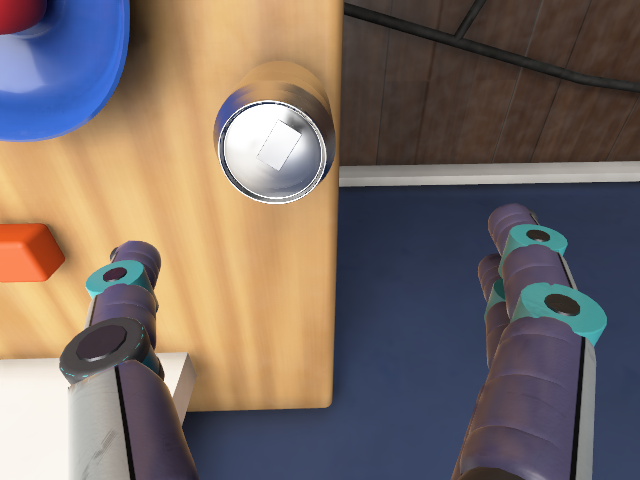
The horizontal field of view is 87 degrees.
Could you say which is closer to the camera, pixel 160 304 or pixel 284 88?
pixel 284 88

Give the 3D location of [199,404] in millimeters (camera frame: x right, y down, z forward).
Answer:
(-173, 236, 482)

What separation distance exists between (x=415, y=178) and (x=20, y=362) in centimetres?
99.4

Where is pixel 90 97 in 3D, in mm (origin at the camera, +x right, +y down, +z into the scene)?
(-141, -87, 206)

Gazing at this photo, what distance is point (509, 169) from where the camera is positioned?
1.097 metres

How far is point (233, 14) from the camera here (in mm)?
212

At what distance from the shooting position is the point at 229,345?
406 millimetres

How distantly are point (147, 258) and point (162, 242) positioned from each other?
0.223 meters

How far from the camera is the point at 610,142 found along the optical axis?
1103 millimetres

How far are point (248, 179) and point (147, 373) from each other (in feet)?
0.424

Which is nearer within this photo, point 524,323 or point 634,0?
point 524,323

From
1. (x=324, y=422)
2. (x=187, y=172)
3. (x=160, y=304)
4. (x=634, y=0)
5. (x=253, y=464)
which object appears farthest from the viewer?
(x=634, y=0)

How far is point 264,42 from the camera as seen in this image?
0.728ft

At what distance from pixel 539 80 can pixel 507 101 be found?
3.76 inches

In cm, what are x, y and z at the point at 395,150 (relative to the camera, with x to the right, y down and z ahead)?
(24.7, -29.3, 110.1)

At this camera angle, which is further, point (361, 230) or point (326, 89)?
point (361, 230)

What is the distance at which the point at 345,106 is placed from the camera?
39.99 inches

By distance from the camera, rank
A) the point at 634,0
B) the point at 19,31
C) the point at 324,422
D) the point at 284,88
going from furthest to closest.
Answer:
1. the point at 634,0
2. the point at 324,422
3. the point at 19,31
4. the point at 284,88

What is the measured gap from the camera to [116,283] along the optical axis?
9.5 cm

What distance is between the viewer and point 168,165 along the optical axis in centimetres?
27.0

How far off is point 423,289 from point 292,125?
610 millimetres

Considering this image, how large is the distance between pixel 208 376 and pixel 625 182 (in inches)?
54.20

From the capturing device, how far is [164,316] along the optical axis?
14.69 inches
